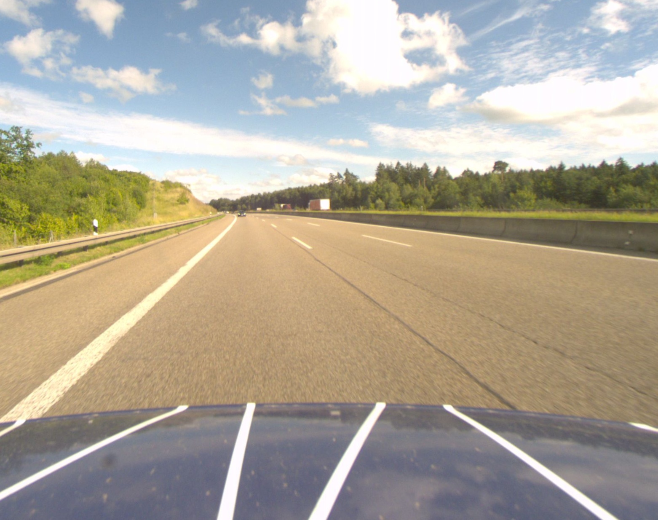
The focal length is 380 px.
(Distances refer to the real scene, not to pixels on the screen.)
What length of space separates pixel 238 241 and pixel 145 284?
428 inches

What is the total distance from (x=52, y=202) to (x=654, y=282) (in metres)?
61.3

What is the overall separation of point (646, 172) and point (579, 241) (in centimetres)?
8433

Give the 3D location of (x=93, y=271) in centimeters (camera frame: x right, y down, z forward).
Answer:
(-695, 41, 1027)

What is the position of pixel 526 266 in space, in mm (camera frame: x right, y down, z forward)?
(4640, 84, 10715)

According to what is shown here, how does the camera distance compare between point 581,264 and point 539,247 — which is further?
point 539,247

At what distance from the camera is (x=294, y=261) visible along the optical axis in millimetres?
12033

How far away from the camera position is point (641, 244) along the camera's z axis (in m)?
12.5

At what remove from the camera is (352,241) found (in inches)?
726

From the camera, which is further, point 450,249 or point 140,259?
point 450,249

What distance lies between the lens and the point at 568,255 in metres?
12.7

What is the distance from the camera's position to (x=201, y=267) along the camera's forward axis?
1083cm

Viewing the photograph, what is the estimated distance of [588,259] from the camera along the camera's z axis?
39.4 feet

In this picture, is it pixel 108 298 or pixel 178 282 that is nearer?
pixel 108 298

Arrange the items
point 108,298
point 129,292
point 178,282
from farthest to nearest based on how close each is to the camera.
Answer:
point 178,282
point 129,292
point 108,298

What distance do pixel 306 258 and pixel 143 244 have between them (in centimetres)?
911

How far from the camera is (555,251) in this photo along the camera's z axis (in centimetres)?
1379

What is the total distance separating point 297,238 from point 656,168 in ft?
286

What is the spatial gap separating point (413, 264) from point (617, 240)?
634 cm

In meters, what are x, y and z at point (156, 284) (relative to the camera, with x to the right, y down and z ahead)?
(-3.94, 0.59, 8.24)

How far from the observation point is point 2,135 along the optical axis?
3657cm

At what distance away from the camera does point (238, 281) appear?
868 centimetres

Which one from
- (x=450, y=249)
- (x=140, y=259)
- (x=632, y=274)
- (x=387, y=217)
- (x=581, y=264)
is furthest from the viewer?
(x=387, y=217)
